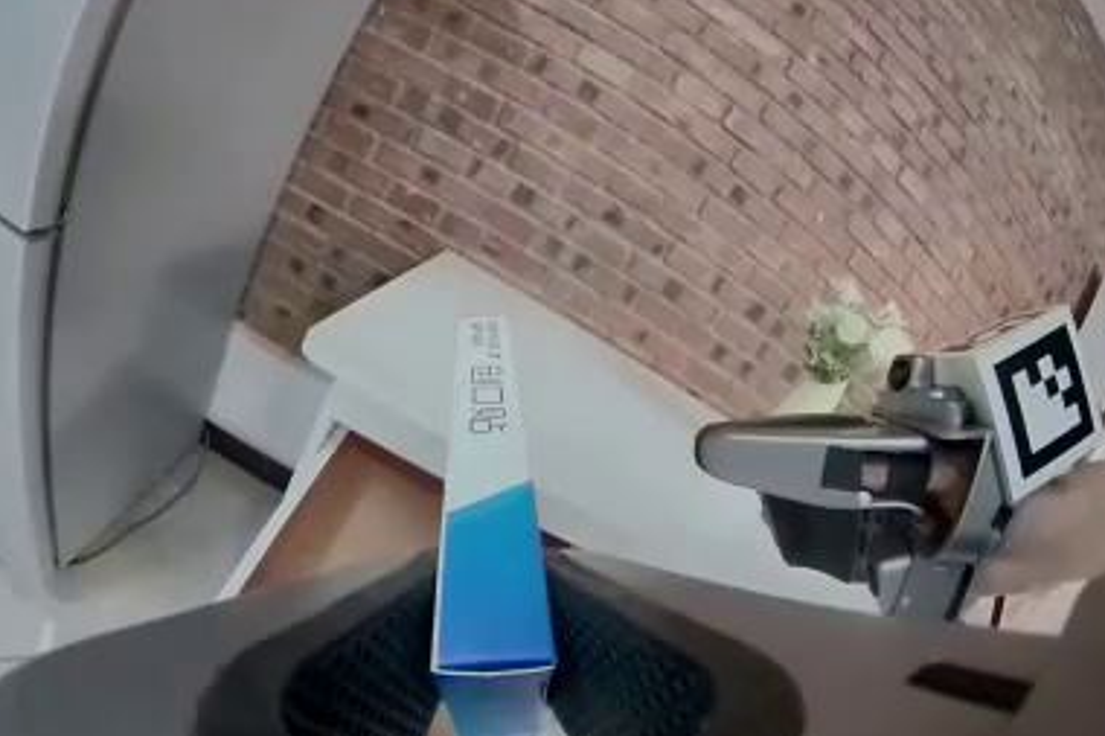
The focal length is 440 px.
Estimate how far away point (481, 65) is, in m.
0.77
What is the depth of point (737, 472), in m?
0.19
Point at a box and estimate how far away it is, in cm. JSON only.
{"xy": [489, 661], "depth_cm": 7.6}
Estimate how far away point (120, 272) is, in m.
0.47
